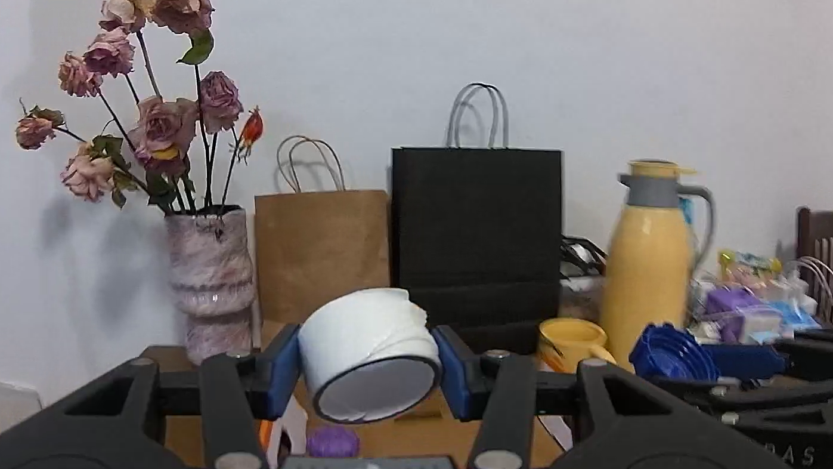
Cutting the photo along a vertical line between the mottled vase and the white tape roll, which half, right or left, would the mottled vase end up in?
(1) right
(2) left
(2)
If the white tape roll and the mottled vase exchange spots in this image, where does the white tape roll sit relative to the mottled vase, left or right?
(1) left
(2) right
(1)
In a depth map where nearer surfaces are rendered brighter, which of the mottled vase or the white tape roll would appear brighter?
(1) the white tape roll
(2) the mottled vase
(1)
